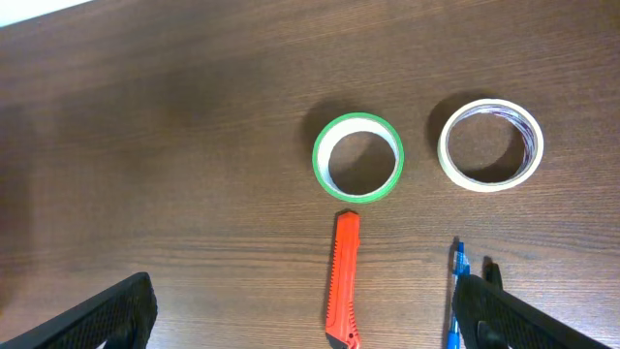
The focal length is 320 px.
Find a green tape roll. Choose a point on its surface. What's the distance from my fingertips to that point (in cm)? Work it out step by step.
Where the fingertips would meet: at (306, 289), depth ≈ 9.5 cm
Green tape roll: at (354, 122), depth ≈ 32.6 cm
Ahead = object depth - fingertip depth = 32.6 - 9.5 = 23.1 cm
Right of the fingertips ≈ 4.9 cm
Down from the fingertips ≈ -8.7 cm
Straight-line distance = √(ahead² + right² + down²) = √(23.1² + 4.9² + (-8.7)²) = 25.2 cm
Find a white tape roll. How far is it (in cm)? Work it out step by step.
Pixel: (502, 108)
Edges: (490, 99), (490, 191)
Size in the image = 191 - 99 = 92 px
Actual size ≈ 9.1 cm
Distance from the camera = focal length × actual size / size in the image = 320 × 9.1 / 92 = 31.7 cm
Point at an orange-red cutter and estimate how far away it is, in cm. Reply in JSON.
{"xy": [341, 328], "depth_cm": 33.1}
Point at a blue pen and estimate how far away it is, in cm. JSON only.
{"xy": [461, 263], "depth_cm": 31.5}
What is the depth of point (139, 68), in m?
0.461
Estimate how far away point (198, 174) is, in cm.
41.4
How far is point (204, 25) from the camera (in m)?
0.440
